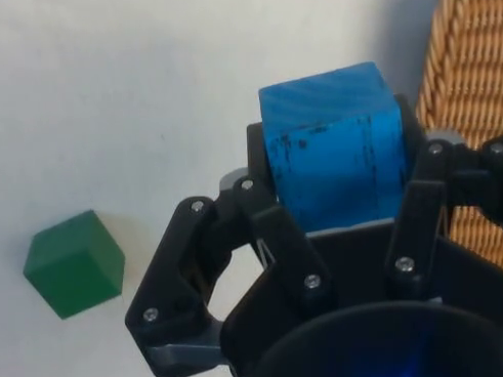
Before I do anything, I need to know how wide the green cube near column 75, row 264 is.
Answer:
My estimate is 69mm.
